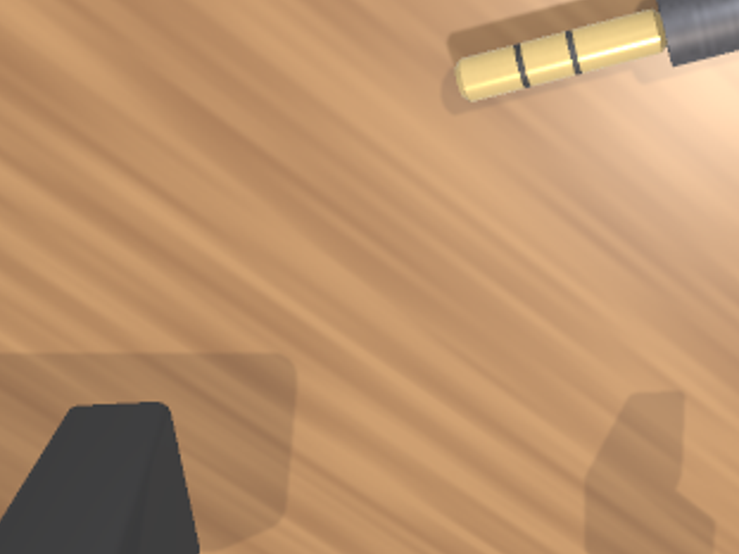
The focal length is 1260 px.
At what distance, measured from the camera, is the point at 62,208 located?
0.673ft

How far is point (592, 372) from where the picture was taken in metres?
0.21

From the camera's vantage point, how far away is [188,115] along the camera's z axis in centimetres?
19.5

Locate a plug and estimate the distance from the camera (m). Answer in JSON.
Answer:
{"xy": [680, 22], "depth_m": 0.168}

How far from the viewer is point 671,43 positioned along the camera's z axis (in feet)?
0.56

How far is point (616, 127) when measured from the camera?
0.617ft
